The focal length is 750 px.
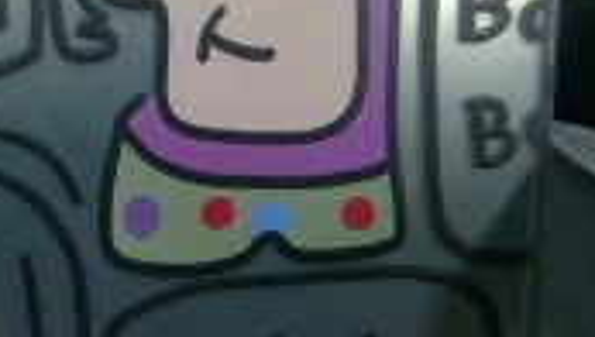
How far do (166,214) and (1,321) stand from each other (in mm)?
22

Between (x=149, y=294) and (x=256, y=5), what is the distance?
33 millimetres

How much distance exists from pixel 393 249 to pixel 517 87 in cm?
2.2

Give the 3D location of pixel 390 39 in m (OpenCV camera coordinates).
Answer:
(0.009, -0.014, 0.084)

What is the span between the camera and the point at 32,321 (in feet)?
0.257

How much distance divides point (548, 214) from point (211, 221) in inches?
1.52

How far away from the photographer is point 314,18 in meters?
0.082

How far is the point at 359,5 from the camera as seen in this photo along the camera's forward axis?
0.083m

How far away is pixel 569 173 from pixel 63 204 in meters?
0.056

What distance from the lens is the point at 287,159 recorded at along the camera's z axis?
0.272 feet

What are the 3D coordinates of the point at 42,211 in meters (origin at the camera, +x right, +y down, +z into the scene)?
(-0.028, 0.005, 0.078)

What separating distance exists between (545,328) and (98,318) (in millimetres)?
52

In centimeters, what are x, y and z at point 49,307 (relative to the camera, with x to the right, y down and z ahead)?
(-2.7, 1.5, 7.8)

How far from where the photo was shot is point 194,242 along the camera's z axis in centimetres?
8.1

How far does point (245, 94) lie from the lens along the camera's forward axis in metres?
0.081

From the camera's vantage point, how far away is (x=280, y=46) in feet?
0.266

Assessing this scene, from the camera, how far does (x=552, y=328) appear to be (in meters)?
0.093

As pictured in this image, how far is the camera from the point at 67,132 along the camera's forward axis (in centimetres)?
7.7
